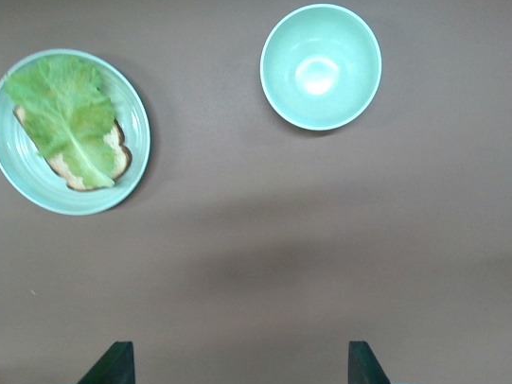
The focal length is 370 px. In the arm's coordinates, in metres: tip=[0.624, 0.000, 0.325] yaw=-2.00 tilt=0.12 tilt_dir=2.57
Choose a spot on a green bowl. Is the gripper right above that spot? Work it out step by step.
Green bowl: pixel (319, 67)
Where the gripper would land: (261, 207)
Gap right in the image ≈ 0.074 m
Gap up in the image ≈ 0.174 m
Image right, in the arm's axes = (cos(yaw), sin(yaw)) = (cos(-2.00), sin(-2.00)) = (-0.416, -0.909)
Image up, in the arm's axes = (-sin(yaw), cos(yaw)) = (0.909, -0.416)
Move = gap right · image right + gap up · image up = 0.074 · (-0.416, -0.909) + 0.174 · (0.909, -0.416) = (0.127, -0.140) m
New position = tip + move = (0.624, 0.000) + (0.127, -0.140) = (0.751, -0.140) m
Length of the move = √(0.127² + (-0.140)²) = 0.189 m
Lined up (within 0.02 m)? 0.189 ≥ 0.02, so no
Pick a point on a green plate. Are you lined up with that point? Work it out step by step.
Green plate: pixel (130, 168)
Where the gripper would land: (261, 207)
Gap right in the image ≈ -0.168 m
Gap up in the image ≈ 0.055 m
Image right, in the arm's axes = (cos(yaw), sin(yaw)) = (cos(-2.00), sin(-2.00)) = (-0.416, -0.909)
Image up, in the arm's axes = (-sin(yaw), cos(yaw)) = (0.909, -0.416)
Move = gap right · image right + gap up · image up = -0.168 · (-0.416, -0.909) + 0.055 · (0.909, -0.416) = (0.120, 0.130) m
New position = tip + move = (0.624, 0.000) + (0.120, 0.130) = (0.744, 0.130) m
Length of the move = √(0.120² + 0.130²) = 0.177 m
Lined up (within 0.02 m)? 0.177 ≥ 0.02, so no
